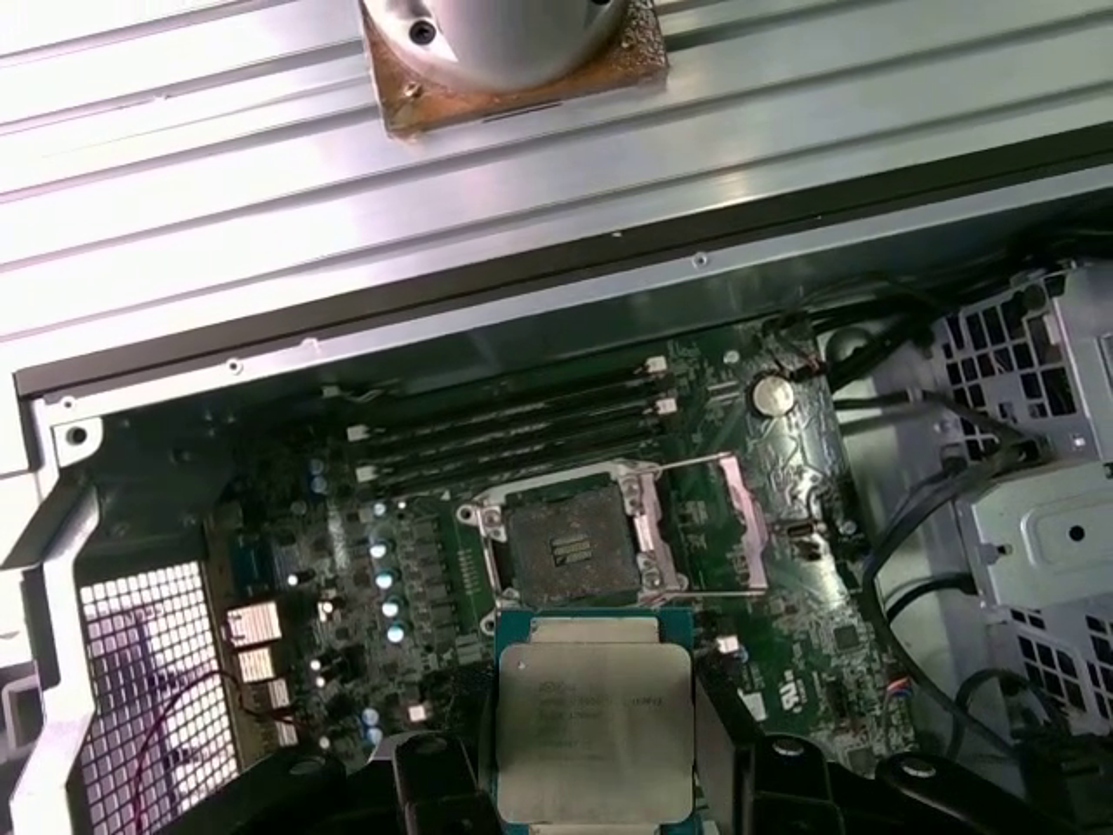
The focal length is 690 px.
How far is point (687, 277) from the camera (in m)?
0.197
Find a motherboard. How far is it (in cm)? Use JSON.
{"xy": [670, 474], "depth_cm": 34.1}
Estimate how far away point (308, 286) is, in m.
0.373
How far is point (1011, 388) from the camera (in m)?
0.303
